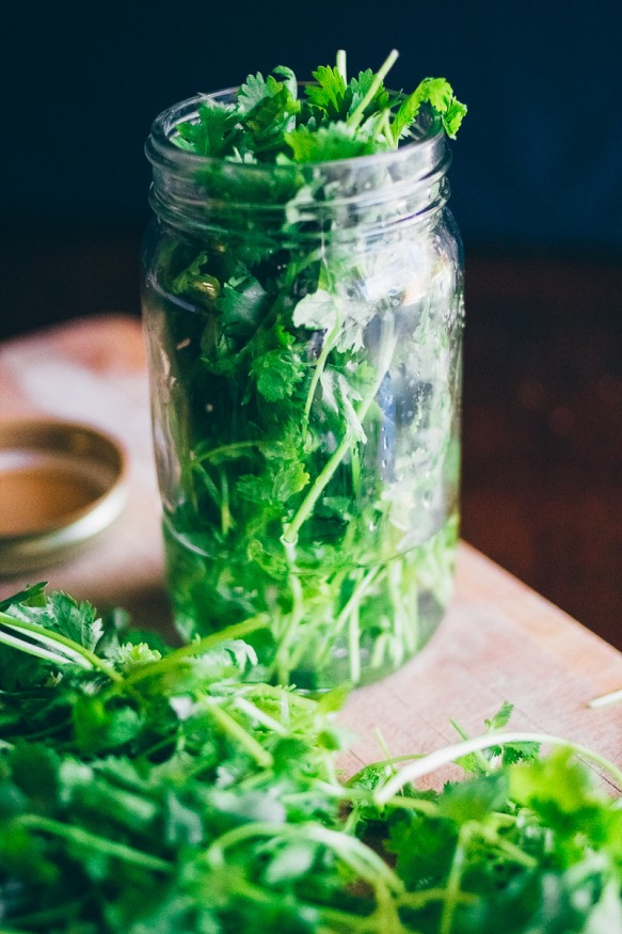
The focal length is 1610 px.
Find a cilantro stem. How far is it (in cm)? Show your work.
Position in the image: (344, 443)
Edge pixels: (288, 543), (393, 323)
Apparent span = sqrt((393 - 288)**2 + (543 - 323)**2) = 244 px
Real span ~ 7.0 cm
Distance = focal length * real span / apparent span = 1610 * 7.0 / 244 = 46.2 cm
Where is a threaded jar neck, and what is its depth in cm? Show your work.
Position in the image: (294, 187)
Edge pixels: (152, 183), (448, 191)
Apparent span = sqrt((448 - 152)**2 + (191 - 183)**2) = 296 px
Real span ~ 8.3 cm
Distance = focal length * real span / apparent span = 1610 * 8.3 / 296 = 45.1 cm
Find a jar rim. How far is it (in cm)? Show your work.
Position in the image: (256, 169)
Edge pixels: (149, 135), (444, 145)
Apparent span = sqrt((444 - 149)**2 + (145 - 135)**2) = 295 px
Real span ~ 8.4 cm
Distance = focal length * real span / apparent span = 1610 * 8.4 / 295 = 45.8 cm
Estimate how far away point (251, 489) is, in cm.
46.1
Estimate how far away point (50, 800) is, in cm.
39.8
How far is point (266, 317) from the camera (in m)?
0.452
